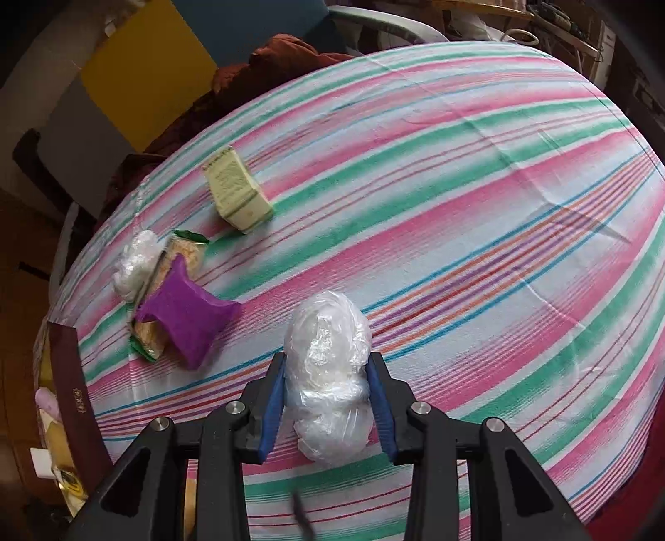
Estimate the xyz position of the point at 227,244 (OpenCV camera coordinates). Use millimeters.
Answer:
(-77, -36, 187)

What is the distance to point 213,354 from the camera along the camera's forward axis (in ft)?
0.526

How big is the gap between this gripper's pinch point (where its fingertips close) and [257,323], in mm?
55

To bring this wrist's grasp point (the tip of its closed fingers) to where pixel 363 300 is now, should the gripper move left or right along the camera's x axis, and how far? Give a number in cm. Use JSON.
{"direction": "right", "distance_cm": 1.9}

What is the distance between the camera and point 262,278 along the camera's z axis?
0.167 meters

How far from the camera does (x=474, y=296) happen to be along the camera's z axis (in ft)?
0.409

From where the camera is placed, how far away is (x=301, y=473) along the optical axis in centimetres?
12.0

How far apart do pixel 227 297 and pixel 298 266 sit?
57 mm

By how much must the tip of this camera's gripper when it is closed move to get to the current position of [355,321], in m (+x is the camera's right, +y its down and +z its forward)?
(0.012, -0.022, -0.016)

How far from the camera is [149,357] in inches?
6.21

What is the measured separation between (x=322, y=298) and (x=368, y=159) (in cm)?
12.0

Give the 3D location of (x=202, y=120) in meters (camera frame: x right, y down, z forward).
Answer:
(-0.289, -0.394, 0.447)

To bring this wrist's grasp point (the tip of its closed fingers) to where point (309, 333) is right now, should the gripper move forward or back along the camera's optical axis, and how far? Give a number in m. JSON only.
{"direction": "back", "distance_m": 0.022}

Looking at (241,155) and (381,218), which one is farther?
(241,155)

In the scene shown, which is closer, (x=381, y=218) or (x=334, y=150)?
(x=381, y=218)

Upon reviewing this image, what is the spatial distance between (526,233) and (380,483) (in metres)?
0.172

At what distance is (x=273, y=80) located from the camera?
0.259 meters

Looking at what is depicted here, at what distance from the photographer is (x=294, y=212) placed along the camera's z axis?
0.578 feet

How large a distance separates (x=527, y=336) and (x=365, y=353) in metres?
0.094

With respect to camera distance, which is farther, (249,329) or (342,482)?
(249,329)

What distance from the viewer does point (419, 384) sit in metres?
0.120

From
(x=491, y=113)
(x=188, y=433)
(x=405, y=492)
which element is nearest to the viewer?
(x=188, y=433)

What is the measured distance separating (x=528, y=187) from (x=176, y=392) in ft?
0.992

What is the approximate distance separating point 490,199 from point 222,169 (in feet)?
0.648

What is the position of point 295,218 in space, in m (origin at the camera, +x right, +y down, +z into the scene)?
(-0.022, -0.050, 0.174)

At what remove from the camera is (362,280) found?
0.147 metres

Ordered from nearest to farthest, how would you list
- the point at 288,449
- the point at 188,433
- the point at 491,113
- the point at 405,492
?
the point at 188,433
the point at 405,492
the point at 288,449
the point at 491,113
